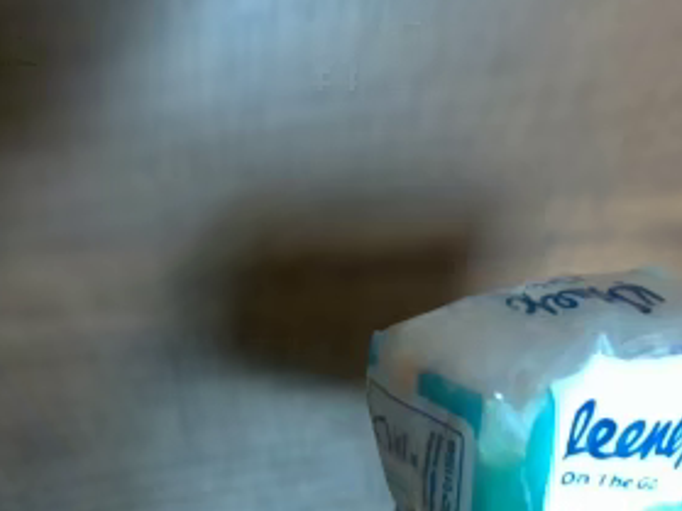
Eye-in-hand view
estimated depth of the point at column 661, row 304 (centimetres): 9.2
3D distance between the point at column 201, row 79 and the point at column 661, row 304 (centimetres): 7.4
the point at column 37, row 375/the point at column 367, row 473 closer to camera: point at column 37, row 375
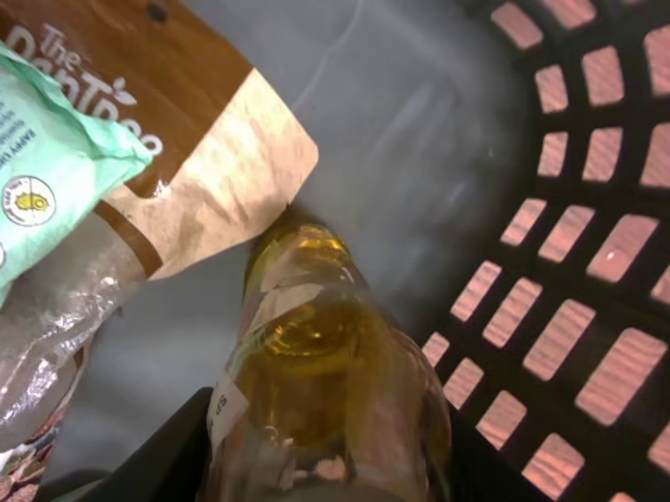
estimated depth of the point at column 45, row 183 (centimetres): 11.2
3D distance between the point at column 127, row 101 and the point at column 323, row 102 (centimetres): 7.9
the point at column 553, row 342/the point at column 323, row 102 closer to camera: point at column 553, row 342
